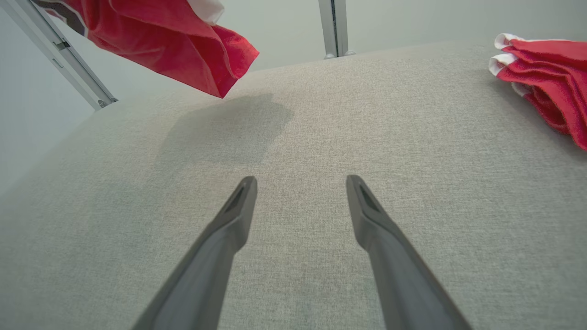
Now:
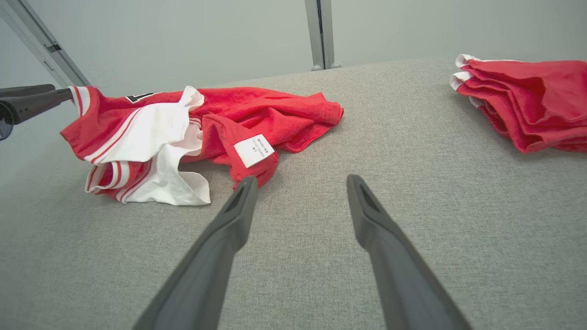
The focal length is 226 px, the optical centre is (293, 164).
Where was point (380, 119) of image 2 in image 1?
[406, 111]
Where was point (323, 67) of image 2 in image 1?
[337, 55]
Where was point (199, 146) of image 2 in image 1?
moved
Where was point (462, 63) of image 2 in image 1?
[502, 44]
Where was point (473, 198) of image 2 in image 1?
[527, 207]
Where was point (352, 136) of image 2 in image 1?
[374, 132]
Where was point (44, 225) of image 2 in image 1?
[45, 230]
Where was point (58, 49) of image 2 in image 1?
[67, 46]
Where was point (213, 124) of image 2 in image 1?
moved
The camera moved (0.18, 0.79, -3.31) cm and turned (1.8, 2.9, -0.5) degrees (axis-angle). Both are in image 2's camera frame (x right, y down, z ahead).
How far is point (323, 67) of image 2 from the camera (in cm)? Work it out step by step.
Match in image 1: (337, 55)
Lens distortion: small
Without the rotation = (337, 55) rotated by (-1.8, -2.9, 0.5) degrees = (326, 65)
Shift in x = 326 - 323 = 3 px, too small to triangulate
Depth: about 82.1 cm
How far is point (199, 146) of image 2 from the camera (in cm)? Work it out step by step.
Match in image 1: it moved, so can't triangulate
Depth: about 25.8 cm
